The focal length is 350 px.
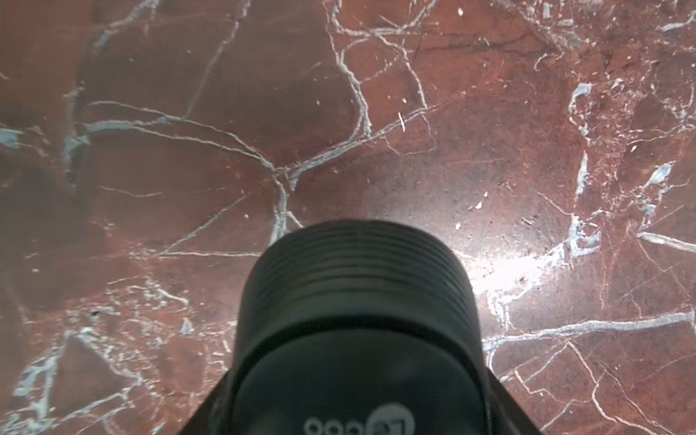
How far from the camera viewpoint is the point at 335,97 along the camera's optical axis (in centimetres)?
17.5

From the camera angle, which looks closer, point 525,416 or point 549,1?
point 525,416

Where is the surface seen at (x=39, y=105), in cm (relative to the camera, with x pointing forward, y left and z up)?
(17.2, 15.1, 5.2)

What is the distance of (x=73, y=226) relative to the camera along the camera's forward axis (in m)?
0.186

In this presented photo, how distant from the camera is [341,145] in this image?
18.0 centimetres

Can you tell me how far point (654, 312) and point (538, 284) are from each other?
7.2cm

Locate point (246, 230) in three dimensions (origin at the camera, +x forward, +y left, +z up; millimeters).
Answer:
(188, 53, -6)

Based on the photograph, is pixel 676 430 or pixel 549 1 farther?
pixel 676 430

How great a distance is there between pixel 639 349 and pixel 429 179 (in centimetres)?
15.9

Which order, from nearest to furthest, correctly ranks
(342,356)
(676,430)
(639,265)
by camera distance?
(342,356)
(639,265)
(676,430)

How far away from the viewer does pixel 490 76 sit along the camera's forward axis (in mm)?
174

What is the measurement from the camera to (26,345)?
7.84 inches

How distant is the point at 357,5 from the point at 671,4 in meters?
0.162

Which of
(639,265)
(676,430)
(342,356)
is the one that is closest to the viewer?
(342,356)

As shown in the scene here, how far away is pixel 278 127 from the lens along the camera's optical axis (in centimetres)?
17.7

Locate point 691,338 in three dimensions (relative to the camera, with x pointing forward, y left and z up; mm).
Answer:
(209, -202, -66)

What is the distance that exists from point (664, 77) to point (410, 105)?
0.137 m

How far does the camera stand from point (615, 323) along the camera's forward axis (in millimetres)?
206

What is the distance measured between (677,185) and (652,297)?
0.202 feet

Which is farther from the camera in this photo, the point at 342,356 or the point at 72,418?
the point at 72,418

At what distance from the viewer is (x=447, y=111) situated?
177mm

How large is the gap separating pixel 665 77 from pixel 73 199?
1.030 ft

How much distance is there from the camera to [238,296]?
196mm
